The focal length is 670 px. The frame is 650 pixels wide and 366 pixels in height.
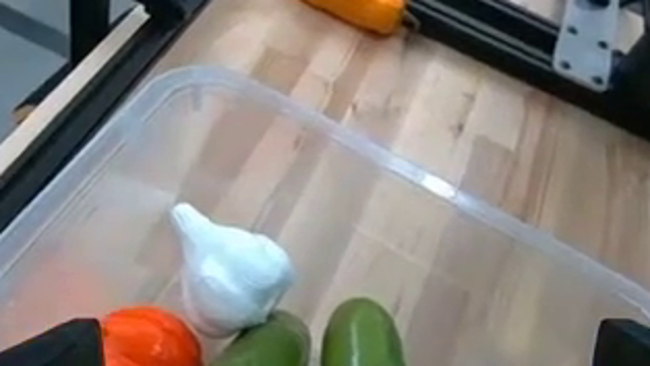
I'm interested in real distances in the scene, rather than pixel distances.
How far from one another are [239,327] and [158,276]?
0.10 meters

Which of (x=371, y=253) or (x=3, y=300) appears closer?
(x=3, y=300)

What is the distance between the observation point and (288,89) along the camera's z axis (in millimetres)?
520

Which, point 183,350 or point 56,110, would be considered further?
point 56,110

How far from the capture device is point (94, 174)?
0.26 meters

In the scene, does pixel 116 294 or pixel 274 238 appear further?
pixel 274 238

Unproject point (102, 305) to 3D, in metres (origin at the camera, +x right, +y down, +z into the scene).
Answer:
(-0.127, 0.070, 0.373)

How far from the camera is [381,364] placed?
0.30 meters

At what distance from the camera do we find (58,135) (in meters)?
0.42

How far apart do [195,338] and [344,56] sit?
313 mm

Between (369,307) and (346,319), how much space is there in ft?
0.04

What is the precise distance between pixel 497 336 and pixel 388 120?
0.612 feet

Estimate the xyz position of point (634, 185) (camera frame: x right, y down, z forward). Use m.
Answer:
(0.252, 0.003, 0.559)

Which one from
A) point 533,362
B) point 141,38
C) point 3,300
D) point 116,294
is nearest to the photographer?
point 3,300

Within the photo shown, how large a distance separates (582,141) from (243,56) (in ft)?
0.95

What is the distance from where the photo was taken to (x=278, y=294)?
0.32m

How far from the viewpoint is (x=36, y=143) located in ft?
1.34

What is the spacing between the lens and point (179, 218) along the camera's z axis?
345 millimetres

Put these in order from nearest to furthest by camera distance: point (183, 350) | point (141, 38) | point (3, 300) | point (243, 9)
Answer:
point (3, 300) < point (183, 350) < point (141, 38) < point (243, 9)

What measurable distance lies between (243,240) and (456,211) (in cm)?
10.1

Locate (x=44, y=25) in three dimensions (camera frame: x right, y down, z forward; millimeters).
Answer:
(-698, -389, 1665)

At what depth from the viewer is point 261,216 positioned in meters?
0.44

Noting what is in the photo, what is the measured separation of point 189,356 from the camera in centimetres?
30.0
